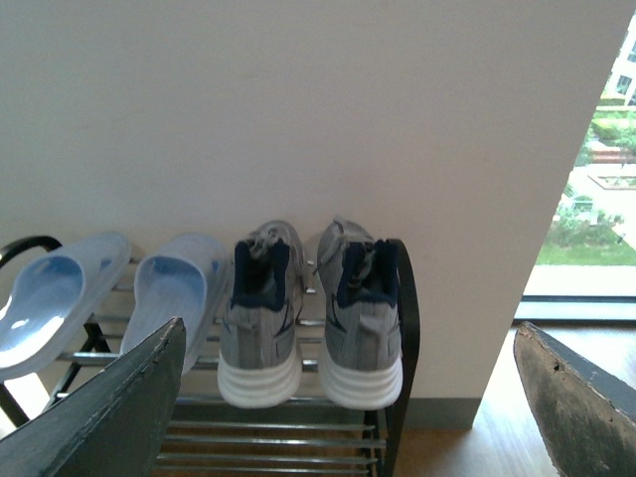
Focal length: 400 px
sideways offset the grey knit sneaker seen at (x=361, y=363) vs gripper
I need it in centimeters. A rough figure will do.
Right by 3 cm.
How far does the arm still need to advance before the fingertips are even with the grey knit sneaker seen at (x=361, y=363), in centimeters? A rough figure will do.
Approx. 17 cm.
